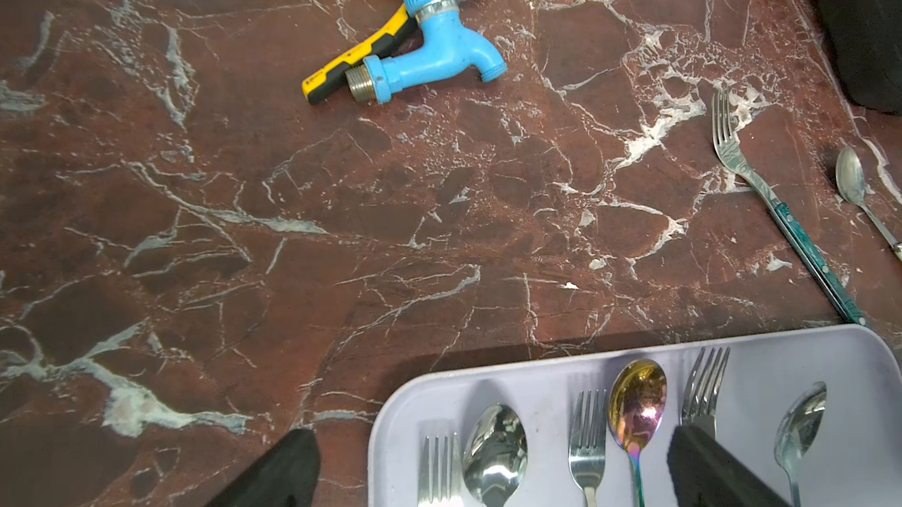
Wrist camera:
Looking at this frame, should the TCP go left to align with the fork seen at column 727, row 145? (Y/N)
=> N
Looking at this frame, should the TCP go left to align with the spoon seen at column 849, row 166? (Y/N)
=> N
From this vantage point, how far off is the spoon seen at column 849, row 166? Answer in a sentence.
=> The spoon seen at column 849, row 166 is at a depth of 32.2 cm.
the depth at the fork seen at column 727, row 145? Answer in a sentence.
=> The distance between the lens and the fork seen at column 727, row 145 is 31.5 cm.
